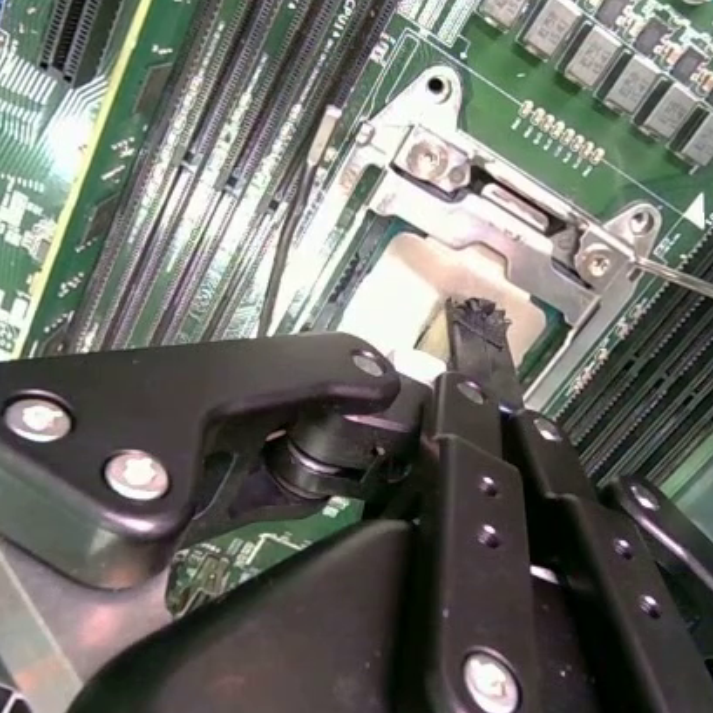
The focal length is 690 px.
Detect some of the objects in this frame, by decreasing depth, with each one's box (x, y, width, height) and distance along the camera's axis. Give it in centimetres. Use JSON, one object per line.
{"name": "green motherboard", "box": [167, 499, 194, 116], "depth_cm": 21.2}
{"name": "white plastic connector", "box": [305, 105, 38, 62], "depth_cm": 14.6}

